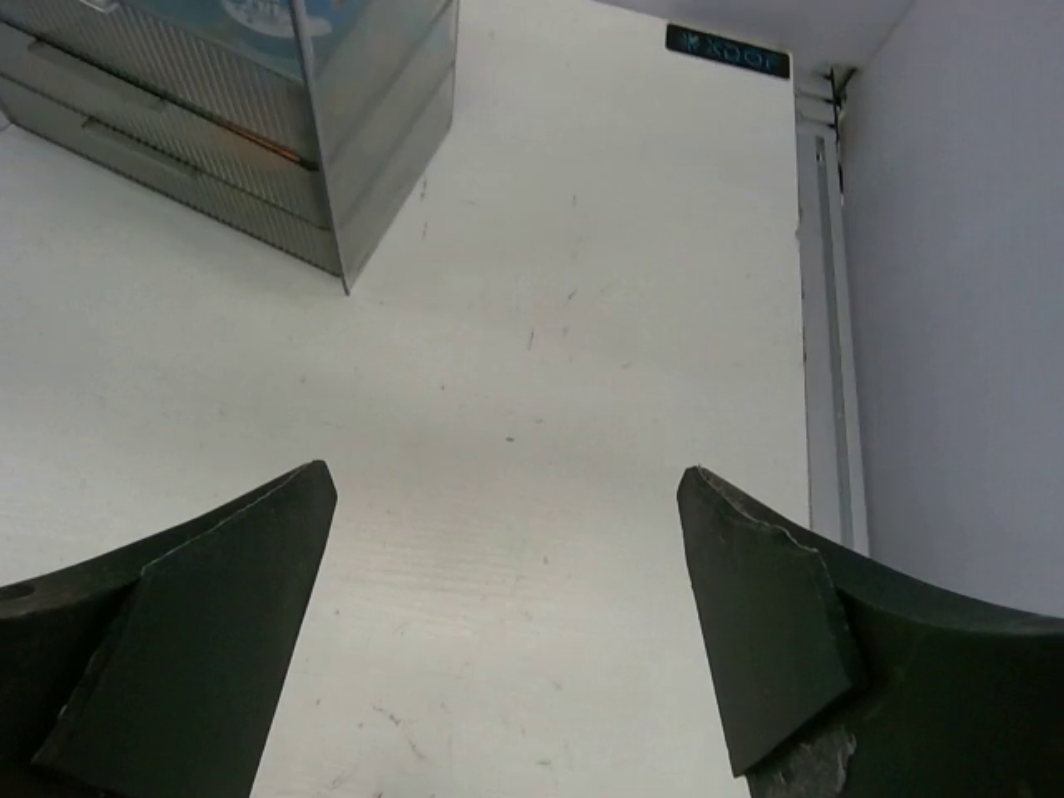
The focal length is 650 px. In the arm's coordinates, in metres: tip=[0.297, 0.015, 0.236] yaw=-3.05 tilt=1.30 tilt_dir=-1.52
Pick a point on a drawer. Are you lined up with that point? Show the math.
Drawer: pixel (42, 67)
Spot straight below the gripper: (463, 600)
Gap right in the image ~ -0.236 m
Gap up in the image ~ 0.253 m
Image right, in the arm's axes = (cos(yaw), sin(yaw)) = (cos(-3.05), sin(-3.05)) = (-0.996, -0.091)
Image up, in the arm's axes = (-sin(yaw), cos(yaw)) = (0.091, -0.996)
Move = gap right * image right + gap up * image up = -0.236 * (-0.996, -0.091) + 0.253 * (0.091, -0.996) = (0.258, -0.231) m
Goal = tip + move = (0.297, 0.015) + (0.258, -0.231) = (0.555, -0.216) m
Distance to move = sqrt(0.258**2 + (-0.231)**2) = 0.346 m
Lined up (within 0.02 m)? 0.346 >= 0.02, so no
